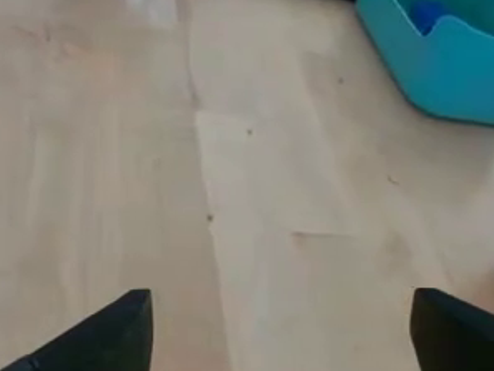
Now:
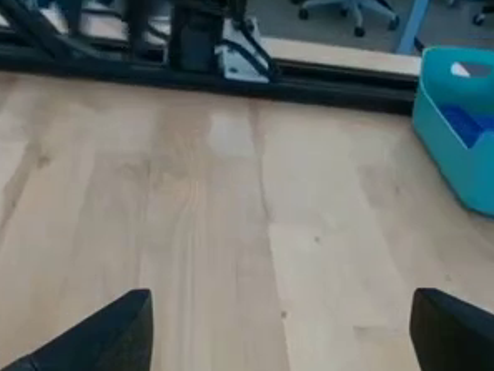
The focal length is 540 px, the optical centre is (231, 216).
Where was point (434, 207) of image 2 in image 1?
[379, 101]
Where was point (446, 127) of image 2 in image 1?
[398, 11]
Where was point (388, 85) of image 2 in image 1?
out of view
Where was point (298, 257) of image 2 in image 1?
[228, 150]
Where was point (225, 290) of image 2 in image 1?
[141, 186]
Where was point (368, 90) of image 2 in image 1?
out of view
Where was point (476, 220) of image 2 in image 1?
[421, 118]
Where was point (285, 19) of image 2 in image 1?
out of view
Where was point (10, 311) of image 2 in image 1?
out of view
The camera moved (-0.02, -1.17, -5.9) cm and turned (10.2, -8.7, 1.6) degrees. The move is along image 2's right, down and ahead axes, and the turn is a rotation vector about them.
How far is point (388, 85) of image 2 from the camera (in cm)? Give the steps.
Match in image 1: out of view, so can't triangulate
Depth by eye ≈ 60.8 cm
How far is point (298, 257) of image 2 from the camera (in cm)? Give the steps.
Match in image 1: (228, 150)
Lens distortion: small
Without the rotation = (228, 150) rotated by (-10.2, 8.7, -1.6) degrees = (310, 245)
Shift in x = 310 − 298 = 12 px
Pixels from centre = 310 − 231 = 79 px
Depth = (focal length × move right − pixels from centre × move ahead) / shift = (540 × (-0.02) − 79 × (-5.9)) / 12 = (-10.8 − (-466.1)) / 12 = 455.3 / 12 = 37.9 cm
